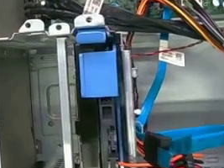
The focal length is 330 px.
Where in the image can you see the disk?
(97, 75)

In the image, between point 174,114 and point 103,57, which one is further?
point 174,114

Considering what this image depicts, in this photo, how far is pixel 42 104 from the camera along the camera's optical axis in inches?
13.88

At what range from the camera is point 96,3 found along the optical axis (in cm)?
25.8

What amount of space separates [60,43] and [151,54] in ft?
0.548

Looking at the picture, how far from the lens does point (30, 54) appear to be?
348 millimetres

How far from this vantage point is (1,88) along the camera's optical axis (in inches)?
9.78

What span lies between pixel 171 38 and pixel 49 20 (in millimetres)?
116

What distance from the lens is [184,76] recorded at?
1.146 ft

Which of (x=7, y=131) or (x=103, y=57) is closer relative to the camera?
(x=103, y=57)

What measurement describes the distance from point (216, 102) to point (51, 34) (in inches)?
8.57

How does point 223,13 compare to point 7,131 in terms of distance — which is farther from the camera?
point 223,13

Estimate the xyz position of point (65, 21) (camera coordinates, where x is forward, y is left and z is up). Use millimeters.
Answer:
(286, 41, 54)

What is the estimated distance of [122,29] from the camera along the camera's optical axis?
273mm

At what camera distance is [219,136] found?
186 mm

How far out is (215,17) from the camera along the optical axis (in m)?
0.330

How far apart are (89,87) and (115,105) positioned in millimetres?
20

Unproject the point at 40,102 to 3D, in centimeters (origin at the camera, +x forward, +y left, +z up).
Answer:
(35.2, 7.6, -2.0)
